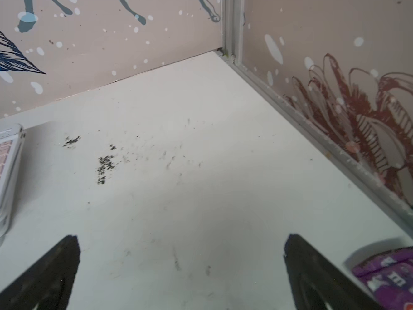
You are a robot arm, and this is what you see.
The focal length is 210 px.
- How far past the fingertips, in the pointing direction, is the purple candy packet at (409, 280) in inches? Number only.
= 1.6
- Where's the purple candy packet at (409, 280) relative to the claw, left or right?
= right
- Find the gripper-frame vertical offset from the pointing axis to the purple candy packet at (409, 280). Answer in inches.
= 3.8 down
